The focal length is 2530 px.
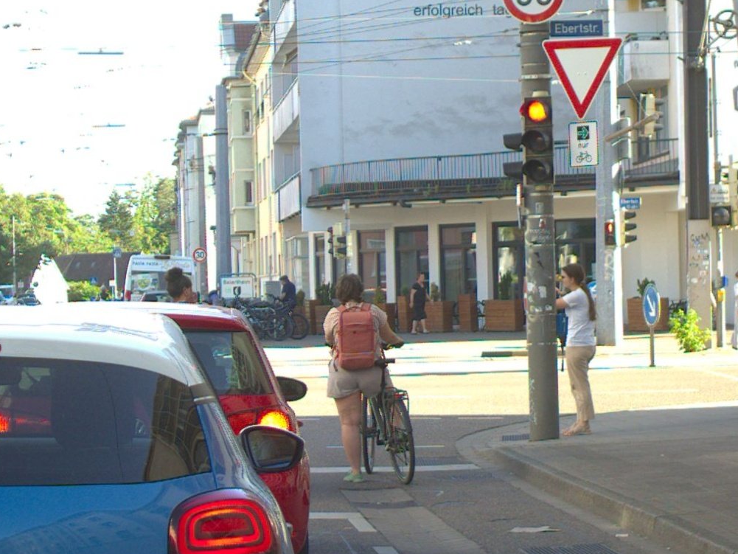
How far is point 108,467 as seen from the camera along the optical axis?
564 cm

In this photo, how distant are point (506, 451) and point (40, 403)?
1714 cm

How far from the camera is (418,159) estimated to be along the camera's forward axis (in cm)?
7410

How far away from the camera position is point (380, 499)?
19250 mm

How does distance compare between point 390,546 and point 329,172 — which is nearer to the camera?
point 390,546

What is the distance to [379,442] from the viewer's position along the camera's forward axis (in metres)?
20.4

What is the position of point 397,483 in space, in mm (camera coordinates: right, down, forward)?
(232, 1647, 20273)

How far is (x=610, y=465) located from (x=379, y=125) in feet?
180

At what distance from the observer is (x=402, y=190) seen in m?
69.6

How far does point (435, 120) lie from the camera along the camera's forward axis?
243 feet

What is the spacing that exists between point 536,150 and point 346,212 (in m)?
5.87

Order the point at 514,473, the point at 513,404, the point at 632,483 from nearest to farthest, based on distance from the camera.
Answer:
the point at 632,483 → the point at 514,473 → the point at 513,404

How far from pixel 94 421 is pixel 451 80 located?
68809mm

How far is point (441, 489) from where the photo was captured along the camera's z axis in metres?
19.8

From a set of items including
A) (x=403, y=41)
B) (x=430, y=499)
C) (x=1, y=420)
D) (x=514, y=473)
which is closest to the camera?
(x=1, y=420)

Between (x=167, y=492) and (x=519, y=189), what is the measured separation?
2395 inches

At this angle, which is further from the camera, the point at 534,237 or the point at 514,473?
the point at 534,237

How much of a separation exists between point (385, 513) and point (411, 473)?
10.3 feet

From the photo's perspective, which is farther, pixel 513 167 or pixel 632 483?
pixel 513 167

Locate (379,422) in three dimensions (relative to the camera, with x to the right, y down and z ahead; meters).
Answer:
(0.09, 1.17, 20.43)

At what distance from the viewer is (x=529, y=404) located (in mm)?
30431

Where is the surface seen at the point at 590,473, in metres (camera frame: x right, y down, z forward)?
(1.66, 1.46, 18.93)

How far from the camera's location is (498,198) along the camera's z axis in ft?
231
